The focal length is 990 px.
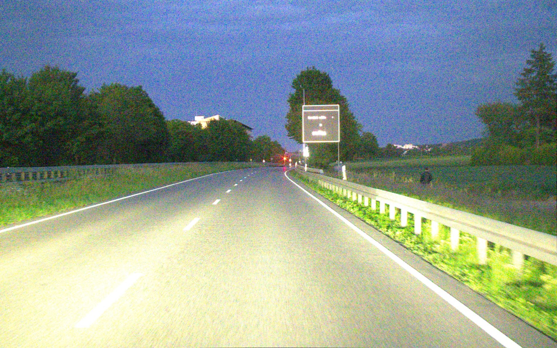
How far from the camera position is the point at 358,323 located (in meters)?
9.14

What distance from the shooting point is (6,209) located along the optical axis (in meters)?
23.5

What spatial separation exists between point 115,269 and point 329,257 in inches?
139

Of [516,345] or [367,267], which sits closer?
[516,345]

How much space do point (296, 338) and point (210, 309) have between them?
185 centimetres

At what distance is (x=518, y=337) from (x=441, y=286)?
11.0ft

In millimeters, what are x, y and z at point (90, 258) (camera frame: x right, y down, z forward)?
(-2754, 1292, 14709)

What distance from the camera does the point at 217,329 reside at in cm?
882

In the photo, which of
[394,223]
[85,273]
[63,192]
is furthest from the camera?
[63,192]

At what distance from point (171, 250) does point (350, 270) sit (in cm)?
371

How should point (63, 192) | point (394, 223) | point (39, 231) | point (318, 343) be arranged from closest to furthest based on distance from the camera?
point (318, 343), point (39, 231), point (394, 223), point (63, 192)

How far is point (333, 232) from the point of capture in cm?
2017

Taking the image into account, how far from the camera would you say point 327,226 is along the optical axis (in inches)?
867

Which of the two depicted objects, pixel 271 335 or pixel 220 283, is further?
pixel 220 283

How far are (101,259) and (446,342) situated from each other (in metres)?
7.47

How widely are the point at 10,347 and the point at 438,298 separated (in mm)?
4868

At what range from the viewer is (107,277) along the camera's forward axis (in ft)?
41.2

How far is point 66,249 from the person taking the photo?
52.5ft

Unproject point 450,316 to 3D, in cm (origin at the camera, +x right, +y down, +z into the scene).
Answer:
(170, 141, 969)

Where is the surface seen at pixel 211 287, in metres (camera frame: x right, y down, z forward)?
(-0.76, 1.35, 11.60)

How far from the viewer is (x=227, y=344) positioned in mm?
8092

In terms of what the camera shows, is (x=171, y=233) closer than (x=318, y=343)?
No

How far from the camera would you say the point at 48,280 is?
12.1m
